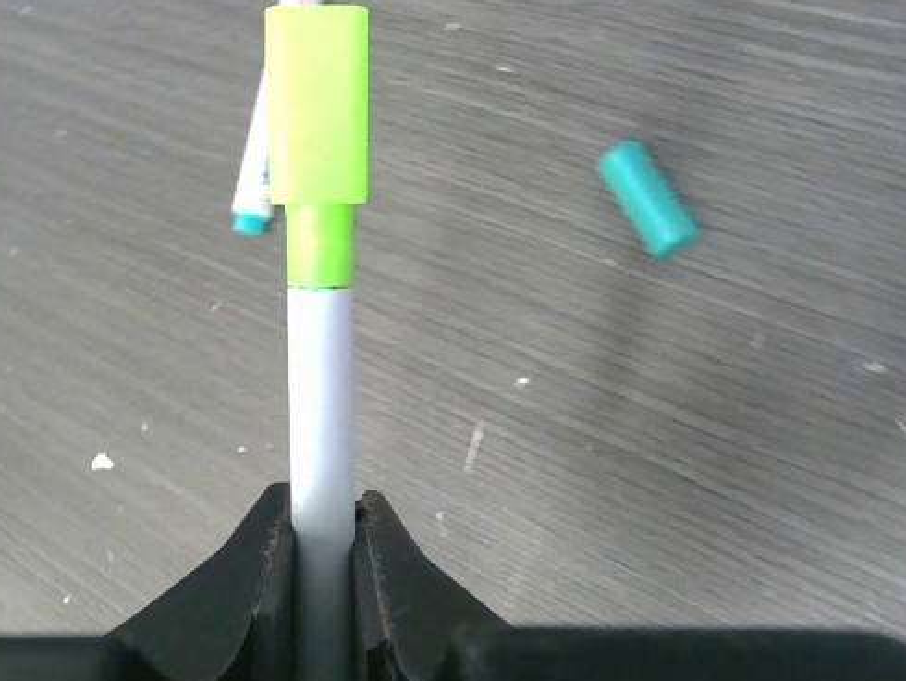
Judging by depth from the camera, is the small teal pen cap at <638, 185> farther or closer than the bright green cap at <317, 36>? farther
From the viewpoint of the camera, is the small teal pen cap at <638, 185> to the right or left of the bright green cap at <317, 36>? right
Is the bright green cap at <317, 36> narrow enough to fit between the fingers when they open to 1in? yes
